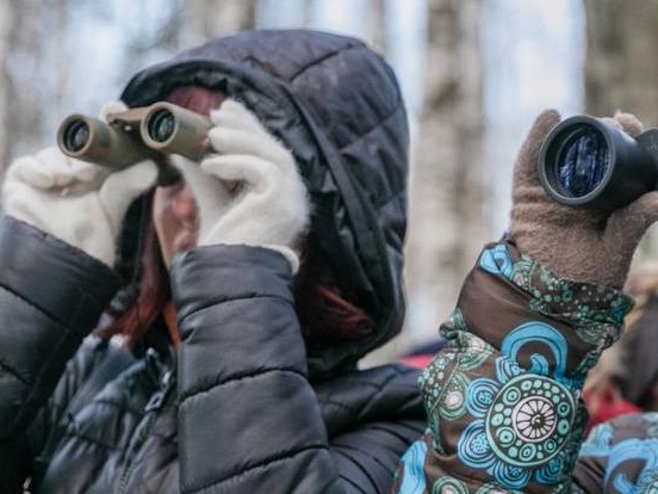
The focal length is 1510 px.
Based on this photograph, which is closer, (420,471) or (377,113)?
(420,471)

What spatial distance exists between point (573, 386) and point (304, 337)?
61 centimetres

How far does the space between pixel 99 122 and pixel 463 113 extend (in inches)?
263

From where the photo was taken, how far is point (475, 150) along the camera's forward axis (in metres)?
9.95

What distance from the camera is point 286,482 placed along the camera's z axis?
2059 mm

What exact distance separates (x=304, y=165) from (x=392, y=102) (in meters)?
0.27

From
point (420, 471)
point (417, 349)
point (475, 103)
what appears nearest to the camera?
point (420, 471)

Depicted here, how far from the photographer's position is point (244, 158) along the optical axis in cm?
229

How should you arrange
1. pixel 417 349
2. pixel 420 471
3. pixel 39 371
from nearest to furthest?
pixel 420 471
pixel 39 371
pixel 417 349

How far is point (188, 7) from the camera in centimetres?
1086

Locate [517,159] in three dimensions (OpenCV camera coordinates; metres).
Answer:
(0.25, -0.12, 2.01)

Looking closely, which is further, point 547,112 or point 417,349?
point 417,349

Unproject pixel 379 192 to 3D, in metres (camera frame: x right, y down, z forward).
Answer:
(0.08, -0.09, 2.45)

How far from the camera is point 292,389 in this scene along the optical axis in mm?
2139

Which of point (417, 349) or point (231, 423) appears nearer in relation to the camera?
point (231, 423)

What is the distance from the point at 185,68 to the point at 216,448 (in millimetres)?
705

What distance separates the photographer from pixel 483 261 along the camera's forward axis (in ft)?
6.52

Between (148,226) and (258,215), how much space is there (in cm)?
35

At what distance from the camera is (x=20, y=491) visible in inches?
96.2

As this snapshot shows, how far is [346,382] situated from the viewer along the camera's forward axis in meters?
2.38

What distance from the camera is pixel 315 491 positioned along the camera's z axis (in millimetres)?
2065

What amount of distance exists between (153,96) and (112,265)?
0.99 feet

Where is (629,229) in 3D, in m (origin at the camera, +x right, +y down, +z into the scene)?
(0.39, -0.02, 1.94)
